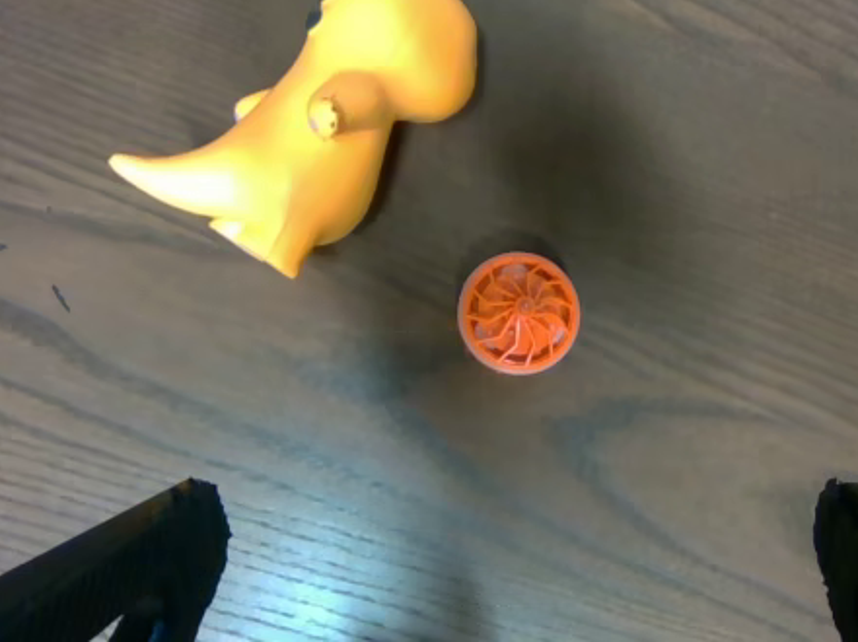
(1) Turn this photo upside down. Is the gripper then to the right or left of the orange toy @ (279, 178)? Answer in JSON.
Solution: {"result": "left"}
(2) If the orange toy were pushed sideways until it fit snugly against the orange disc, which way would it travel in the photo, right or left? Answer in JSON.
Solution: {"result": "right"}
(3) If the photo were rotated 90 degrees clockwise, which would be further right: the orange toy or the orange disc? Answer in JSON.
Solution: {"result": "the orange toy"}
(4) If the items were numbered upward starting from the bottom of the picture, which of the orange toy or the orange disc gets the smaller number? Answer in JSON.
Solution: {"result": "the orange disc"}
